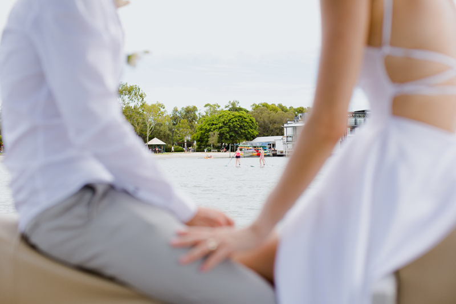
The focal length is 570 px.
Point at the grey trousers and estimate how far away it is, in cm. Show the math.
Position in the image: (137, 249)
Endpoints: (41, 213), (273, 302)
Span in the image = √((273 − 41)² + (302 − 213)²) = 248 px
Physical span ≈ 50.0 cm
Distance = focal length × physical span / span in the image = 570 × 50.0 / 248 = 114.9 cm
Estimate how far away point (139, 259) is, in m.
1.15
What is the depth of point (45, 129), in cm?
115.4
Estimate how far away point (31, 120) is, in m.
1.15
